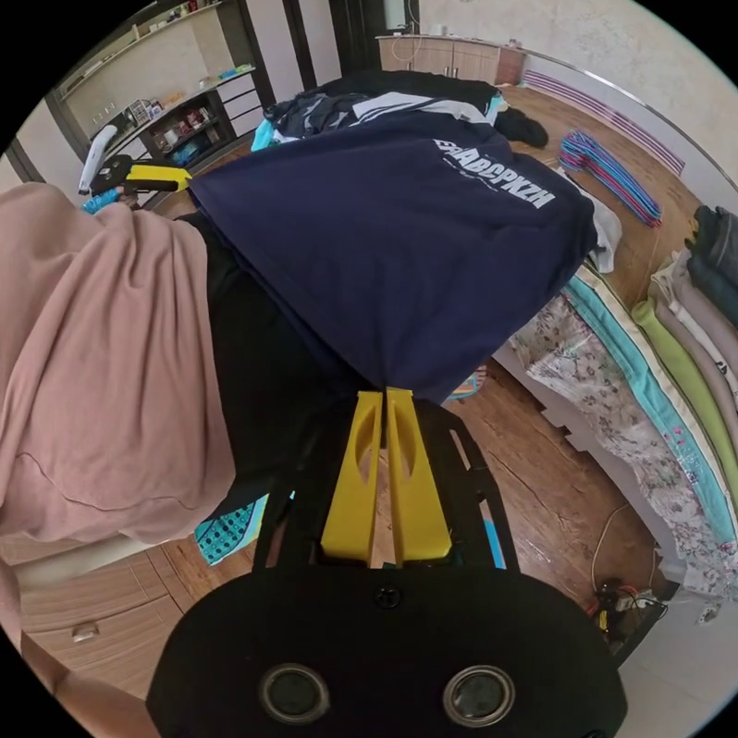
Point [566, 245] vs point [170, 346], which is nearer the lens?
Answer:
point [170, 346]
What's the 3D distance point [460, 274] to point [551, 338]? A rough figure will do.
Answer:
34 centimetres
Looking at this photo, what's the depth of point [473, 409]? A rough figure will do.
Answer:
87 centimetres
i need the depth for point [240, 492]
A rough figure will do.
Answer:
22 centimetres
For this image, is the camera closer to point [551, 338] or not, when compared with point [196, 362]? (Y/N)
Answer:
N
